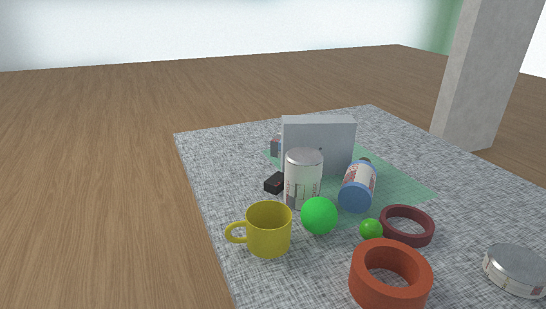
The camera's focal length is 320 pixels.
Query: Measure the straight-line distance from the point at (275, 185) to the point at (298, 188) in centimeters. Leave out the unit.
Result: 7.7
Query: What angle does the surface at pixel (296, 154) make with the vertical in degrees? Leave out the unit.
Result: 90
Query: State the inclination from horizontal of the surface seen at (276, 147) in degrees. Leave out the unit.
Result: 90
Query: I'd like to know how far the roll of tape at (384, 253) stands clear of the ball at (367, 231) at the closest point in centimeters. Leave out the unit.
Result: 3.1
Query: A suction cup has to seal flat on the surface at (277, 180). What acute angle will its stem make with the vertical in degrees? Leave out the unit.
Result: 1
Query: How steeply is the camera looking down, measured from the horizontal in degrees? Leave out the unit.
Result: 28
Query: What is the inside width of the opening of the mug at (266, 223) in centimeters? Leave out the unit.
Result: 7.5
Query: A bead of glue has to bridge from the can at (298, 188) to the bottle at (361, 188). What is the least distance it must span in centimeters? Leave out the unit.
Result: 3.6
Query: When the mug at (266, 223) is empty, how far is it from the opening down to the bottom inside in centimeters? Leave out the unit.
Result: 6.0
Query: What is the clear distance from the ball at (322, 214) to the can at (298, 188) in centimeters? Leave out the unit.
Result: 2.1
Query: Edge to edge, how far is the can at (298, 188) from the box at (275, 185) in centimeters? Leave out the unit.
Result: 1.5
